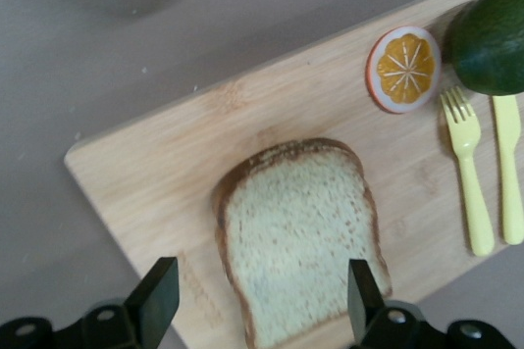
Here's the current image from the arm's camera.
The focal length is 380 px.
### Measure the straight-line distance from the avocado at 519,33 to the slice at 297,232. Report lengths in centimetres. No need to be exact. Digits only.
18

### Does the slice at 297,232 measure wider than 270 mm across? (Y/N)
N

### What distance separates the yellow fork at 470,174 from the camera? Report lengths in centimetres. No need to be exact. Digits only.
30

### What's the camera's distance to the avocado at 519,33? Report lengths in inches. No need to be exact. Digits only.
8

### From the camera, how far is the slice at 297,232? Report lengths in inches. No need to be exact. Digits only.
10

